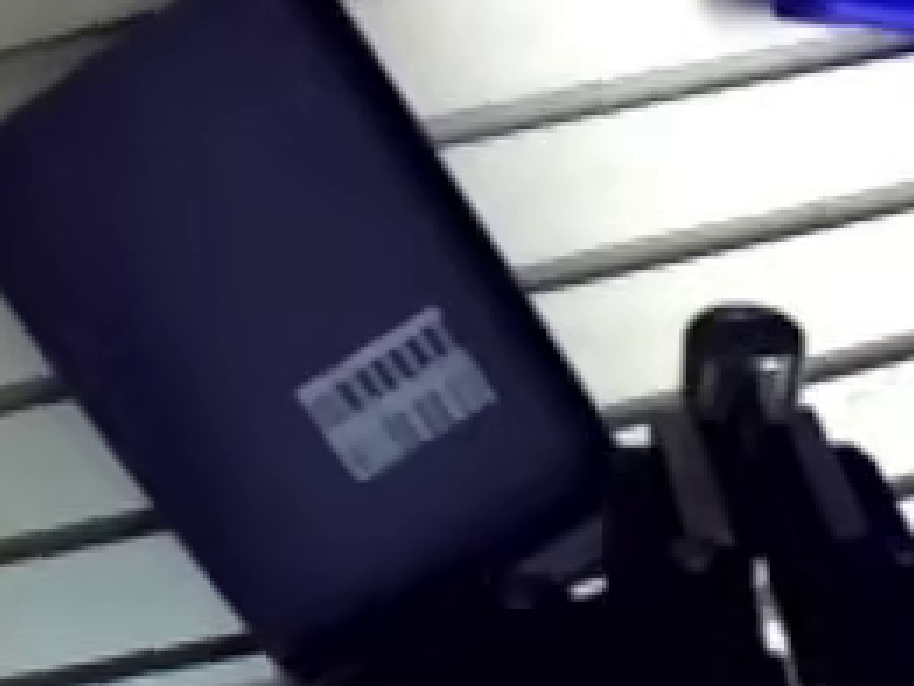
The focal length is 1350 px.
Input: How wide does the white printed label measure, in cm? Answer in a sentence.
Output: A grasp on the white printed label requires a jaw opening of about 4.9 cm.
